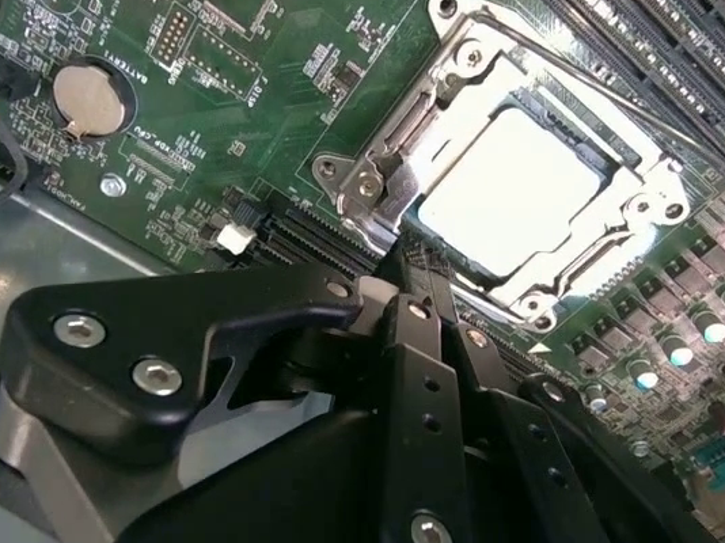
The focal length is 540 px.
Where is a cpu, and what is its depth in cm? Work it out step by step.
Position in the image: (522, 182)
Opposite edges: (464, 254), (560, 140)
Apparent span = sqrt((560 - 464)^2 + (254 - 140)^2) = 149 px
Physical span: about 4.4 cm
Distance = focal length * physical span / apparent span = 540 * 4.4 / 149 = 15.9 cm
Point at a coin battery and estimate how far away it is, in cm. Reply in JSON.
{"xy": [87, 99], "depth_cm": 15.1}
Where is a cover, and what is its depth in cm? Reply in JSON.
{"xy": [452, 87], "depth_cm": 14.6}
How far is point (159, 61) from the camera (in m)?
0.150
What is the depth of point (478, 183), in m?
0.158
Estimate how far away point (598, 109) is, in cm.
15.0
